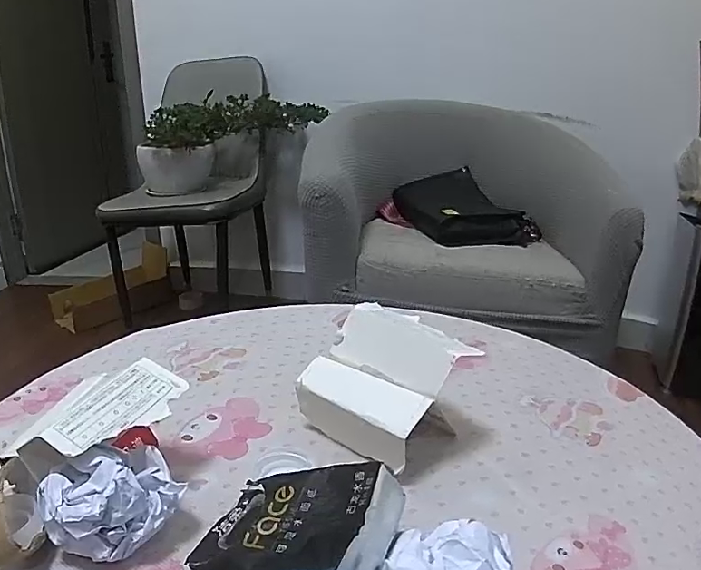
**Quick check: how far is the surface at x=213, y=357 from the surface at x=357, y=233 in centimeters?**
75.8 cm.

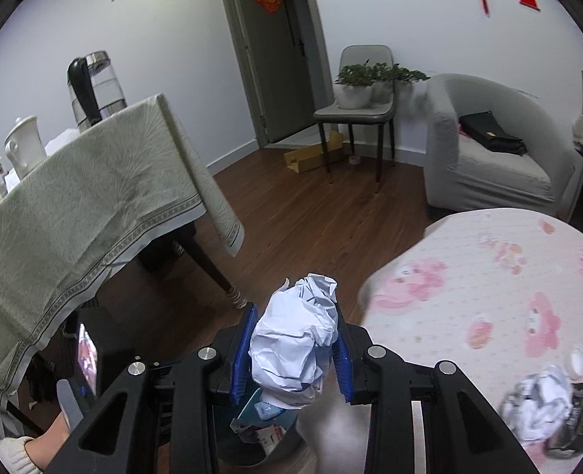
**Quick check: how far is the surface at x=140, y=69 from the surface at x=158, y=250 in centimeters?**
129.8 cm.

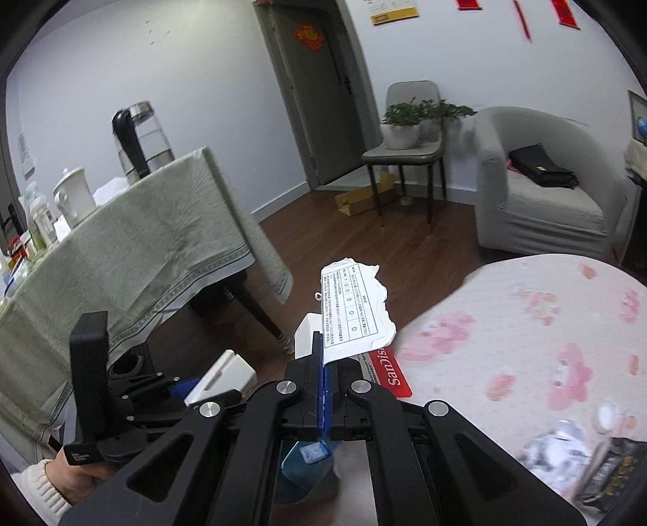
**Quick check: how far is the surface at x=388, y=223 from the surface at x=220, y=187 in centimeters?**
113.8 cm.

